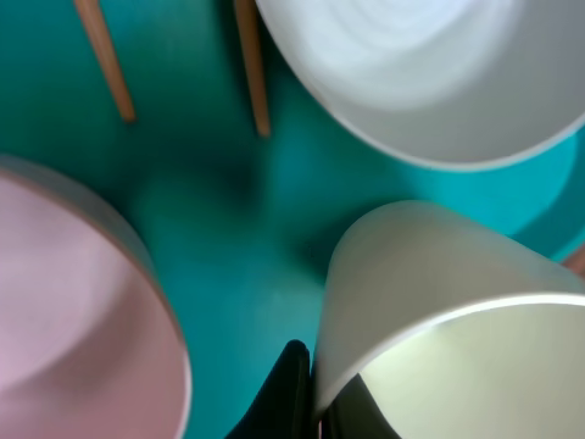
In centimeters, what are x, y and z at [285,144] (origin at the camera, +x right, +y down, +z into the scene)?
(-0.2, -2.6, 13.6)

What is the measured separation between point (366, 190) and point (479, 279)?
85mm

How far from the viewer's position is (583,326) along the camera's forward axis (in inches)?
3.52

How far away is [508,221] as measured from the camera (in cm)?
16.8

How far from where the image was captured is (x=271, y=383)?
0.071 meters

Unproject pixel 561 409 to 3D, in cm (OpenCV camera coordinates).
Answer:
(6.8, 4.8, 9.5)

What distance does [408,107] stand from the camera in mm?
128

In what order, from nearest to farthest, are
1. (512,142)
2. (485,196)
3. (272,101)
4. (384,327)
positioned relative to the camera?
(384,327) < (512,142) < (272,101) < (485,196)

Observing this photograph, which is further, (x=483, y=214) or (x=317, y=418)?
(x=483, y=214)

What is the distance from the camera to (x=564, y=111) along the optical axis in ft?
0.356

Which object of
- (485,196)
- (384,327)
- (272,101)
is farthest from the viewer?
(485,196)

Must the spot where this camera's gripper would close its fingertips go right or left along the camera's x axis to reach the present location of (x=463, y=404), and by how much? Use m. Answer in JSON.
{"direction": "right", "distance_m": 0.046}

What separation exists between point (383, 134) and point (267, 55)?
5.0 centimetres

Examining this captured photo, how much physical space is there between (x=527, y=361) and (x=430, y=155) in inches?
2.49

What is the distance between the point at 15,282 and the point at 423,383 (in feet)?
0.438

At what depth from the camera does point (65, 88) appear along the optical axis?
0.384 ft

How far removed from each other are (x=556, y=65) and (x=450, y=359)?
98 mm

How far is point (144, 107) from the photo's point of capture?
0.404 feet

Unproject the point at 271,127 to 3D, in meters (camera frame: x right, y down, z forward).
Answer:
(-0.007, -0.031, 0.133)

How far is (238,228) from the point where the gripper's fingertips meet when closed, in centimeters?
6.2

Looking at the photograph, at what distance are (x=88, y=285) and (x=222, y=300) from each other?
1.79 inches

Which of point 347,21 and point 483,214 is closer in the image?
point 347,21

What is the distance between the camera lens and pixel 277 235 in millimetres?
147

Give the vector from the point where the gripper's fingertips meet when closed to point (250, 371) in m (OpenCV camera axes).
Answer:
(-0.022, 0.029, 0.069)

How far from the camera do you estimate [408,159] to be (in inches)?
3.64

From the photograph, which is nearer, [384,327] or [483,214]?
[384,327]

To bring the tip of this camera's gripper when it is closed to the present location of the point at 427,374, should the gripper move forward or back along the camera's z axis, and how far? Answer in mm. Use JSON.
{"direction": "forward", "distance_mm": 27}
